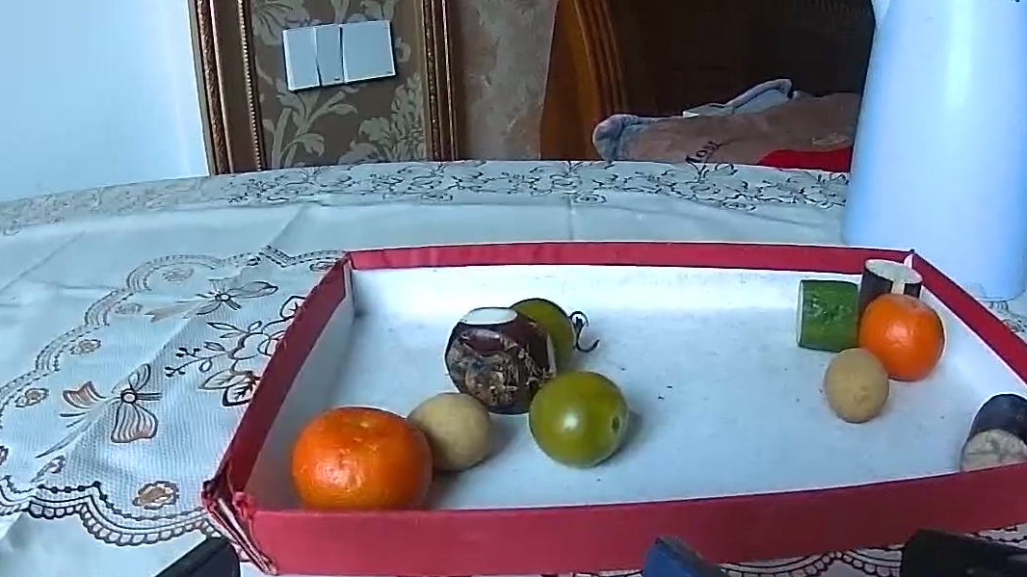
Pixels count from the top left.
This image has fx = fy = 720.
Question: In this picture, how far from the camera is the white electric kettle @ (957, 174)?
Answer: It's about 35.9 centimetres away.

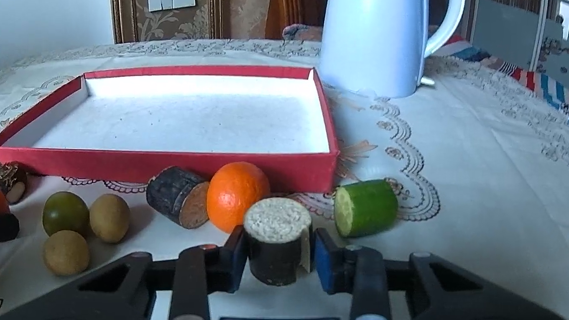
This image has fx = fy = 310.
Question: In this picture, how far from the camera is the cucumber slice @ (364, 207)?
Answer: It's about 17.6 centimetres away.

